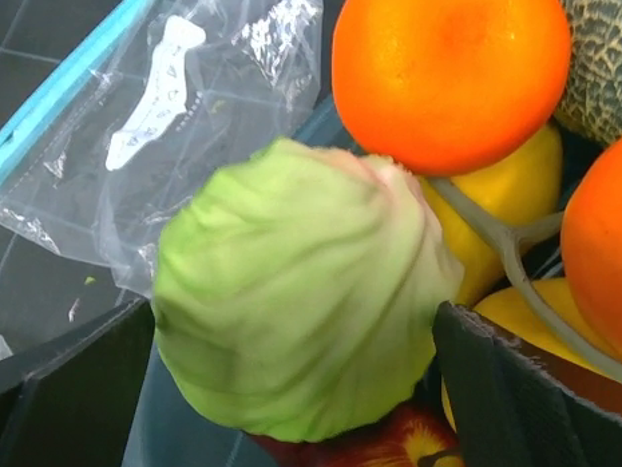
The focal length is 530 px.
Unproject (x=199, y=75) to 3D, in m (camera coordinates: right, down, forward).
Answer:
(-0.066, -0.093, 0.310)

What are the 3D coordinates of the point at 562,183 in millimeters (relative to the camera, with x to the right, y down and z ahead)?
(87, -17, 182)

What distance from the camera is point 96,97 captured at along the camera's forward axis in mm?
328

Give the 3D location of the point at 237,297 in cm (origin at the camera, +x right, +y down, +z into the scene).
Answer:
(-1.9, 1.7, 13.4)

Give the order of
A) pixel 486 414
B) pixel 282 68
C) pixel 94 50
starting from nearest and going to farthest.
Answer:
pixel 486 414
pixel 282 68
pixel 94 50

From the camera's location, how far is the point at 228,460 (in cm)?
25.9

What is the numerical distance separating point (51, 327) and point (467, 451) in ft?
0.914

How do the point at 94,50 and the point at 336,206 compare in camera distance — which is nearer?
the point at 336,206

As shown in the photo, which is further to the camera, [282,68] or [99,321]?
[282,68]

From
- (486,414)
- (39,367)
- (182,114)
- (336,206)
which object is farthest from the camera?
(182,114)

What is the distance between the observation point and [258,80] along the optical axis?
0.293 metres

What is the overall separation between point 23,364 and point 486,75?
12.5 cm

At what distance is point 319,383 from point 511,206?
8.5 cm

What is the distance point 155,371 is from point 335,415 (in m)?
0.165

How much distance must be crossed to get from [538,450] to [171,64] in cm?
29.9

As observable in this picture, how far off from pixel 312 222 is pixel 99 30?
10.87 inches

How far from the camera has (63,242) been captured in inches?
12.08

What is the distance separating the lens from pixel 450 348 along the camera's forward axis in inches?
5.37

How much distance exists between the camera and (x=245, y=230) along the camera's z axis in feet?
0.441

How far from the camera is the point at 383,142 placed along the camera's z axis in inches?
5.94

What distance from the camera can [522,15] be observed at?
0.136m

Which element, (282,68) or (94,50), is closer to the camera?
(282,68)

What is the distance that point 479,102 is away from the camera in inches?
5.44
